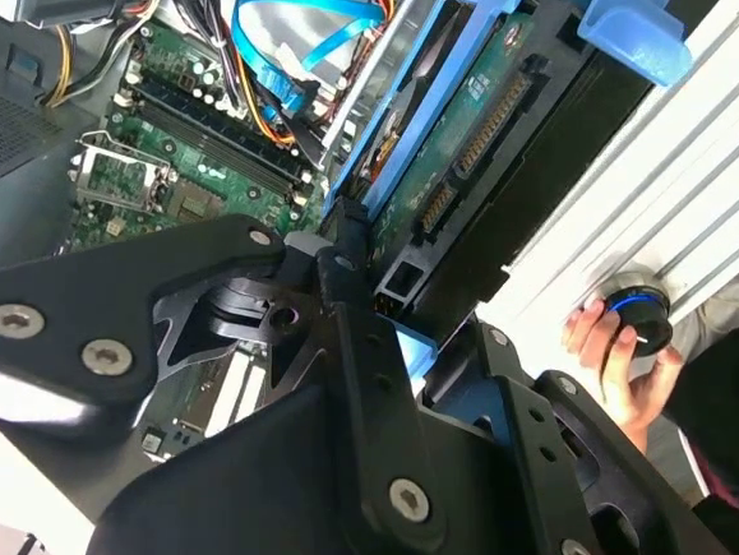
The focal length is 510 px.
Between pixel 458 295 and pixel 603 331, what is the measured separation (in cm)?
37.5

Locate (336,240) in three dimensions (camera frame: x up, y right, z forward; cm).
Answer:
(1.0, -0.9, 13.4)

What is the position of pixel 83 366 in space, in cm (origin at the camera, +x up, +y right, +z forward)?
(-1.1, -3.7, 6.4)

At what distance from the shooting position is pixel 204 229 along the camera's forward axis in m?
0.102

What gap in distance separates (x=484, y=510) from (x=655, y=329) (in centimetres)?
42.7

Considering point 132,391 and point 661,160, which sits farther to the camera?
point 661,160

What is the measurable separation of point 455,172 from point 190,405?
0.385m

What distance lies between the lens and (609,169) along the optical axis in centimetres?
41.7

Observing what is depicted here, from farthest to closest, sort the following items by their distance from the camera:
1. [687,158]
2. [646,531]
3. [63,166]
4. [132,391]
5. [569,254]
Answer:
1. [569,254]
2. [687,158]
3. [63,166]
4. [646,531]
5. [132,391]

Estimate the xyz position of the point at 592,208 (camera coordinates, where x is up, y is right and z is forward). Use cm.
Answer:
(5.9, 19.1, 43.6)

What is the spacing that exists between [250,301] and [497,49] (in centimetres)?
7.7

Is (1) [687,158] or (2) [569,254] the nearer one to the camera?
(1) [687,158]

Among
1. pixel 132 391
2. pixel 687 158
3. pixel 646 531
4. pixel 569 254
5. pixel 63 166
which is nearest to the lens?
pixel 132 391

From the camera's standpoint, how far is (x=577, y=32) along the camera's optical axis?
97 mm

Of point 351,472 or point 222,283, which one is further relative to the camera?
point 222,283

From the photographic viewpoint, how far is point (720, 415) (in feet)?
2.439

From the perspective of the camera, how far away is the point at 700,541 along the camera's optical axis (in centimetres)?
8.6

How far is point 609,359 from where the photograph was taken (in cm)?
43.5

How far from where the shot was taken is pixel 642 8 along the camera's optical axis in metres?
0.091

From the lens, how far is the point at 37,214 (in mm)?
378

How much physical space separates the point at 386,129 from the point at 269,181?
248mm

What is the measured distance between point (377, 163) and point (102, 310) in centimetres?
11.0

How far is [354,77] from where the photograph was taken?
1.012 feet
